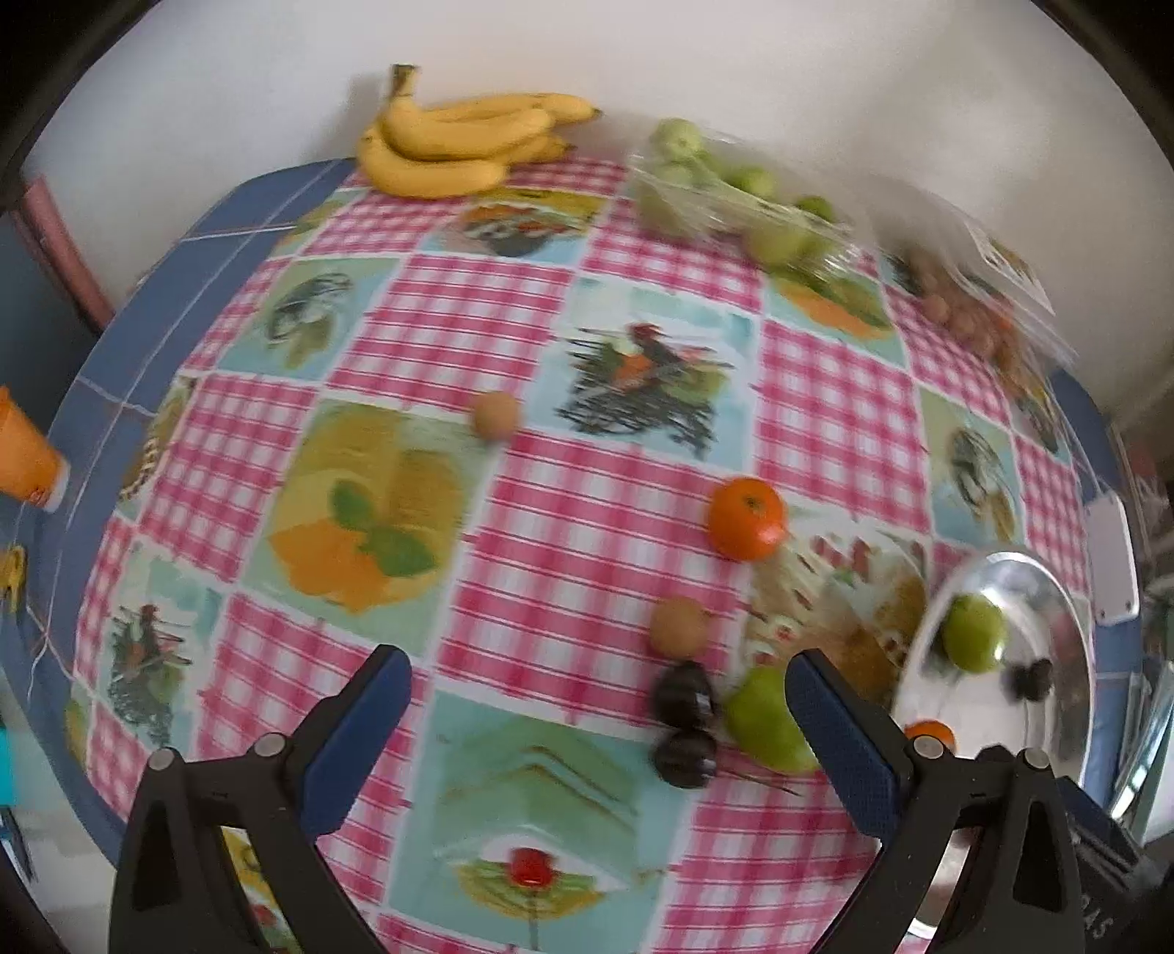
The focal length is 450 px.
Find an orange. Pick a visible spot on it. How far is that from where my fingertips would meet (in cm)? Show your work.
Where the fingertips would meet: pixel (594, 634), depth ≈ 13.1 cm
Orange: pixel (748, 514), depth ≈ 18.4 cm
Ahead = object depth − fingertip depth = 18.4 − 13.1 = 5.3 cm
Right of the fingertips ≈ 6.5 cm
Down from the fingertips ≈ -3.6 cm
Distance = √(ahead² + right² + down²) = √(5.3² + 6.5² + (-3.6)²) = 9.1 cm
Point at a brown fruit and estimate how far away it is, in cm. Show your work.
Pixel: (679, 627)
Opposite edges: (679, 596), (679, 659)
Size in the image = 659 − 596 = 63 px
True size ≈ 2.6 cm
Depth = focal length × true size ÷ size in the image = 450 × 2.6 ÷ 63 = 18.6 cm
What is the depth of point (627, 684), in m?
0.184
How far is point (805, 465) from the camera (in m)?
0.228
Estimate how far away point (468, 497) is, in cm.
21.0
